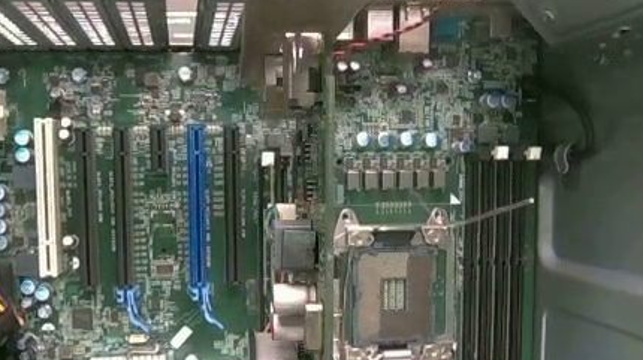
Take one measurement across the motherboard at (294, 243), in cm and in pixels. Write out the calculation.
Physical size ~ 27.0 cm
Edge pixels: (0, 266), (467, 230)
Apparent size = sqrt((467 - 0)**2 + (266 - 230)**2) = 468 px
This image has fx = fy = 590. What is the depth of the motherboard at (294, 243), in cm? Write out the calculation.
Distance from the camera = focal length * physical size / apparent size = 590 * 27.0 / 468 = 34.0 cm
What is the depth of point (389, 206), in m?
0.349
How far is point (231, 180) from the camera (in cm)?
33.4
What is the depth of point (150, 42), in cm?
31.1
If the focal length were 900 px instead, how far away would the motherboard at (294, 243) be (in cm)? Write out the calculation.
Distance from the camera = focal length * physical size / apparent size = 900 * 27.0 / 468 = 51.9 cm
